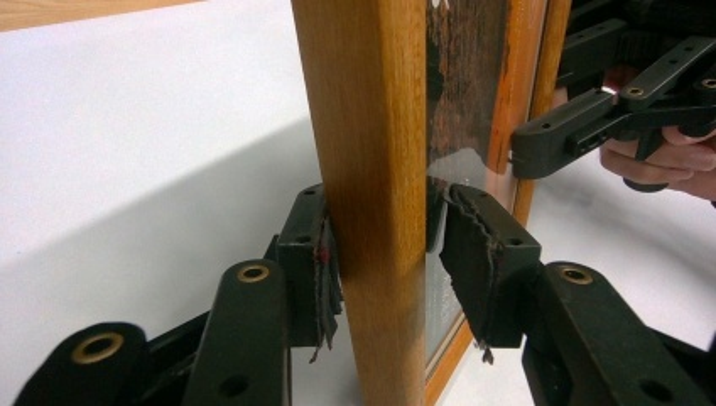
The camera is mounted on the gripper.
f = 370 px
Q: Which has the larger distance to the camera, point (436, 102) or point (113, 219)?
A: point (113, 219)
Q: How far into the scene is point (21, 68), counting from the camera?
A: about 0.210m
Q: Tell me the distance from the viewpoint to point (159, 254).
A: about 0.163m
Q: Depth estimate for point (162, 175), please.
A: about 0.190m
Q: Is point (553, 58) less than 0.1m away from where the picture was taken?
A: no
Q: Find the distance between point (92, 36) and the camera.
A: about 0.244m
